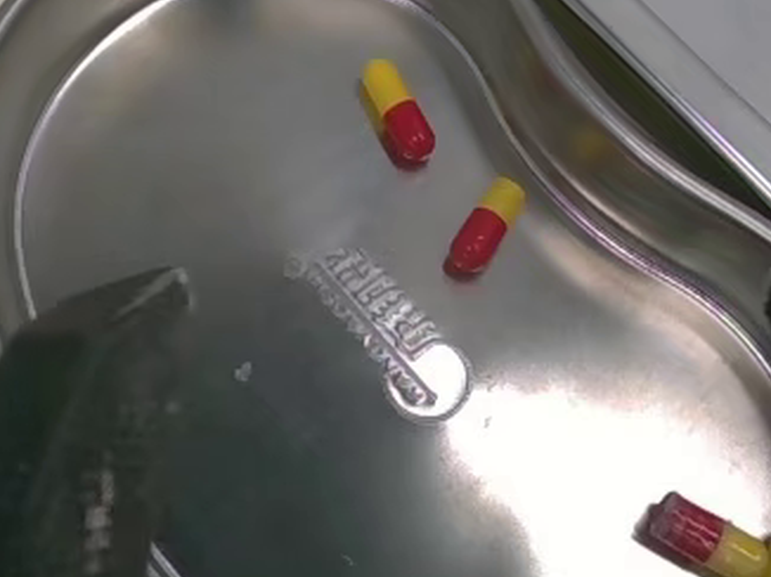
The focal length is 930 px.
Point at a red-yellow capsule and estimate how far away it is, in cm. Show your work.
Position in the image: (500, 209)
Opposite edges: (457, 275), (513, 182)
Apparent size = √((513 - 457)² + (275 - 182)²) = 109 px
Physical size ≈ 2.1 cm
Distance = focal length · physical size / apparent size = 930 · 2.1 / 109 = 17.9 cm
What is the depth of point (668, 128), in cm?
16.6
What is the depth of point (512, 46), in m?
0.173
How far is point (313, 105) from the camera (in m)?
0.182
